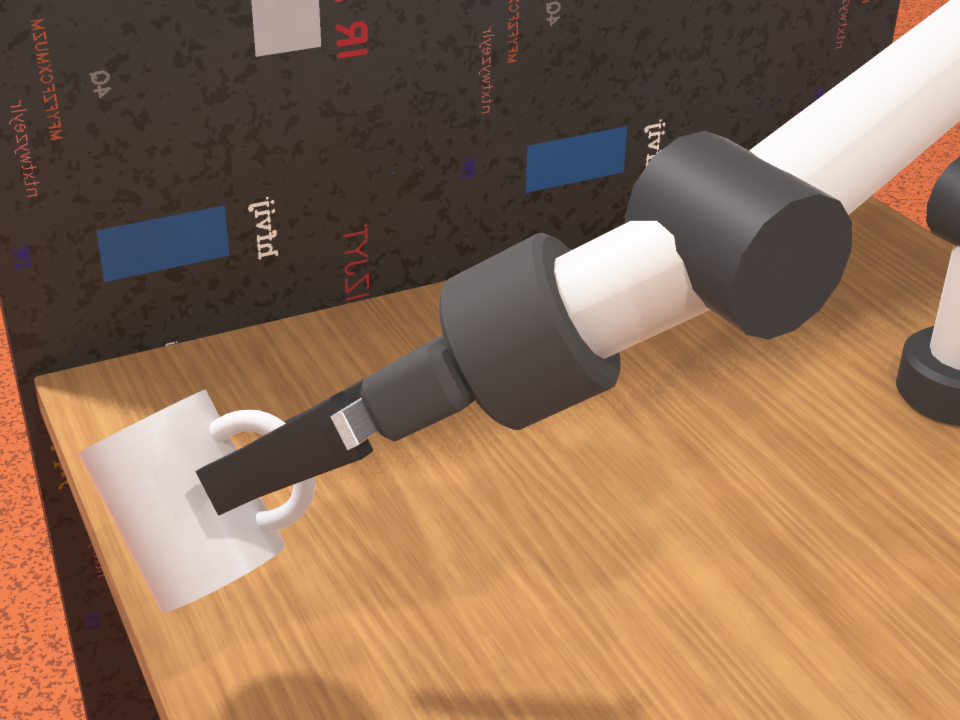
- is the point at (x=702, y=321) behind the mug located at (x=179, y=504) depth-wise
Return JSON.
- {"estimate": true}
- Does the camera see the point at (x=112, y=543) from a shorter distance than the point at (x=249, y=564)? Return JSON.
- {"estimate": false}
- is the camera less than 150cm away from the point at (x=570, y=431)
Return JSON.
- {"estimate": true}
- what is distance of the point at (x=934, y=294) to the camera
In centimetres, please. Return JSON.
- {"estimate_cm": 104.1}
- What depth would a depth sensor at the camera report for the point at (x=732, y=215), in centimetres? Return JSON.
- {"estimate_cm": 50.4}
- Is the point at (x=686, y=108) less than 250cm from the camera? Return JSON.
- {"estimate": true}
